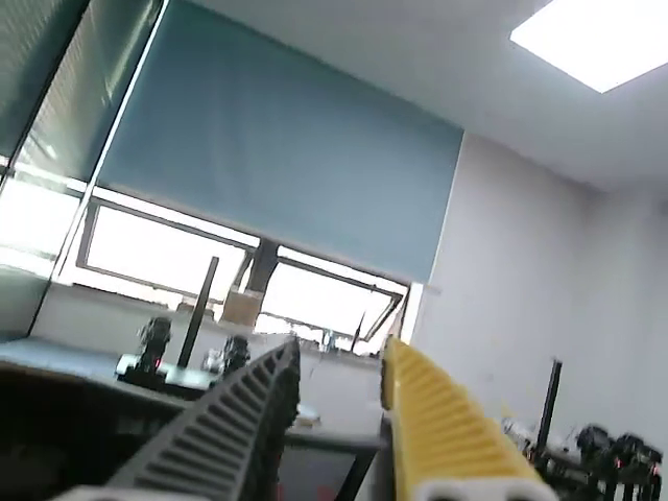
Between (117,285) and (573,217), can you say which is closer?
(117,285)

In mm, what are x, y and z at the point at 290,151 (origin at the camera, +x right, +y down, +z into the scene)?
(-252, -570, 2652)

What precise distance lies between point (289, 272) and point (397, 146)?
104.4 cm

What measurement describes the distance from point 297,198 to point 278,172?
18.0 centimetres

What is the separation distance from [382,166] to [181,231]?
1.22m

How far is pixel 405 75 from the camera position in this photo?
104.43 inches

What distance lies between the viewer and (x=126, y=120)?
2.38 m

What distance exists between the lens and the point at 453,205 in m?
2.99

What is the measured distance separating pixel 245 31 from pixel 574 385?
286.3cm

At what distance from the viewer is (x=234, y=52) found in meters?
2.61

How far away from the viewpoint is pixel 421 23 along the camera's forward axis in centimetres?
227.8

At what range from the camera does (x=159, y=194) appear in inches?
94.33

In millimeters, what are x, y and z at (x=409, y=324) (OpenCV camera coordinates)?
(438, 418, 2775)

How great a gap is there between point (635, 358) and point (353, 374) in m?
1.63

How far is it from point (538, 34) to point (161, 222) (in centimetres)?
197.5

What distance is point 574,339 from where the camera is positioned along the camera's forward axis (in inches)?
120.05

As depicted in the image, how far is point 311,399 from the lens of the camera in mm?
2442

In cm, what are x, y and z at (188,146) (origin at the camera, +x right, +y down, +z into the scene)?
(-76.7, -55.6, 246.5)

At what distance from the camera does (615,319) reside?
2903mm
